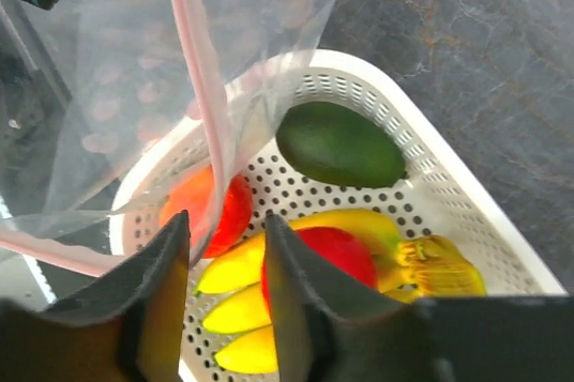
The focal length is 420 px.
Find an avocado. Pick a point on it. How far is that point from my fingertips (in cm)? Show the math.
Where the fingertips would meet: at (227, 224), depth ≈ 14.9 cm
Avocado: at (331, 143), depth ≈ 29.3 cm
Forward = object depth − fingertip depth = 29.3 − 14.9 = 14.4 cm
Right of the fingertips ≈ 7.1 cm
Down from the fingertips ≈ -3.6 cm
Straight-line distance = √(forward² + right² + down²) = √(14.4² + 7.1² + (-3.6)²) = 16.5 cm
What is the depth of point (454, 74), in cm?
32.1
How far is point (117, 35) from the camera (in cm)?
39.8
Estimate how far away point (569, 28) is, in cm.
29.8
